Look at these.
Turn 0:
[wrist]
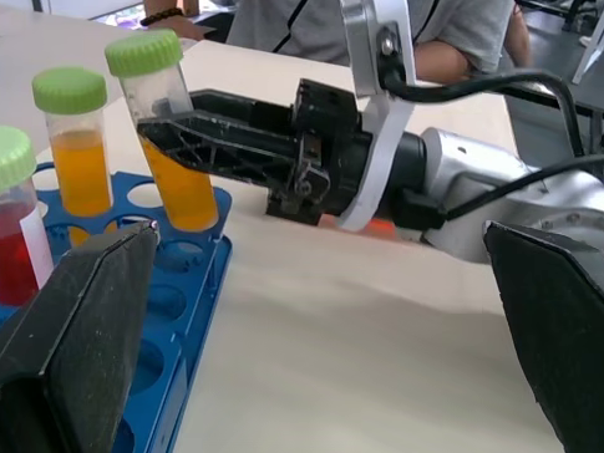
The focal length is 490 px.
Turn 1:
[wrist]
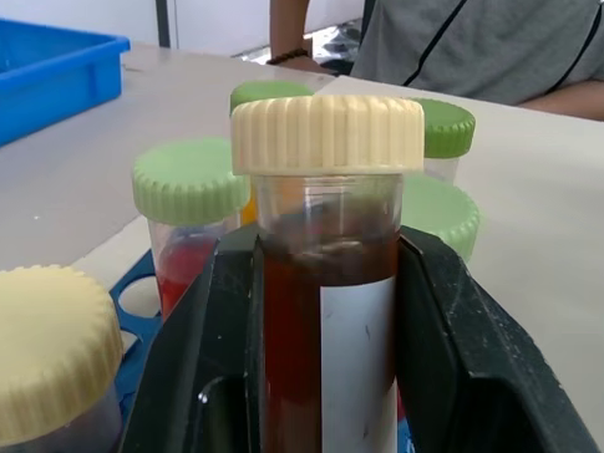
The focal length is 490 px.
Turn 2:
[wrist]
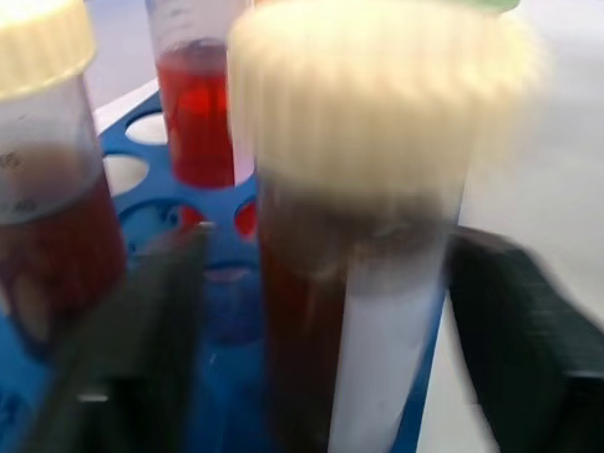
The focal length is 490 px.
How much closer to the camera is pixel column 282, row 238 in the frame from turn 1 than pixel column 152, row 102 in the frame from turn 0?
14.0 centimetres.
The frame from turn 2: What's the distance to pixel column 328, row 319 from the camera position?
8.0 centimetres.
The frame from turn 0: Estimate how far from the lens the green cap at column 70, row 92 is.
22.7 centimetres.
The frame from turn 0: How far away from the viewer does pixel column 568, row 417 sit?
7.6 centimetres.
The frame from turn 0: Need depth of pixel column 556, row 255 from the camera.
8.0 centimetres.
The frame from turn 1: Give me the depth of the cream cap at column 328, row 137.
7.1 centimetres.
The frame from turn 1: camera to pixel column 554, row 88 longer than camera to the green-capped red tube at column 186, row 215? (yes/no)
Yes.
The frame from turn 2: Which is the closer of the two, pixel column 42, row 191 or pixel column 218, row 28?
Pixel column 42, row 191.
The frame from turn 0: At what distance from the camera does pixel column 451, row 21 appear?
81.4 centimetres.
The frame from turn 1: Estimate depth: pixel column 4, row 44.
57.3 centimetres.
